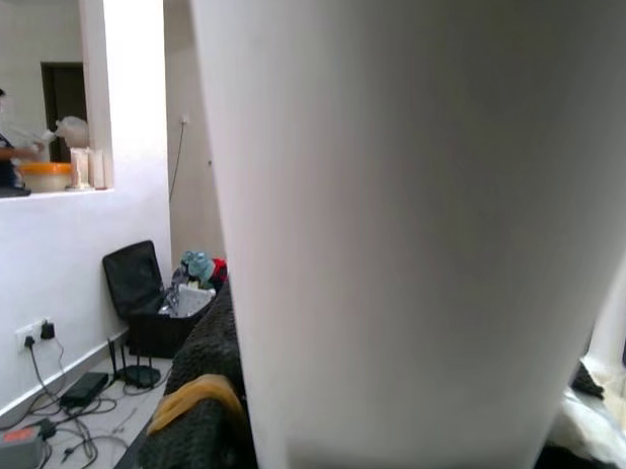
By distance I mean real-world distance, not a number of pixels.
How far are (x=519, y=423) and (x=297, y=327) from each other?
4.0cm

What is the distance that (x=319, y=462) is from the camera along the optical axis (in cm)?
6.9

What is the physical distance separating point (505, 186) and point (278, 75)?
36 millimetres

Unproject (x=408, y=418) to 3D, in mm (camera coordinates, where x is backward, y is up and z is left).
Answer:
(-63, -28, -15)

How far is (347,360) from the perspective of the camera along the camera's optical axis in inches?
2.48

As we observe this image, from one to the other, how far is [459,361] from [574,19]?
4.8 centimetres

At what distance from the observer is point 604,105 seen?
0.055m

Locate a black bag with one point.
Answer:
[145, 296]

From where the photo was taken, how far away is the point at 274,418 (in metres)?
0.071

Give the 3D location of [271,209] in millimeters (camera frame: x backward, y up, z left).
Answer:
(-61, 4, 6)

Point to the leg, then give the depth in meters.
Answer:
[398,224], 0.058 meters

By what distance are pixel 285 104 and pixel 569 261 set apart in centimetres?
4.6

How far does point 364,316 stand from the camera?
0.061 metres

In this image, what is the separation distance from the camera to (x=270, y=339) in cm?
6.7

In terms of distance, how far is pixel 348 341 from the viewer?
0.062m

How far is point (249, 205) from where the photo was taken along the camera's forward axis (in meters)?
0.064
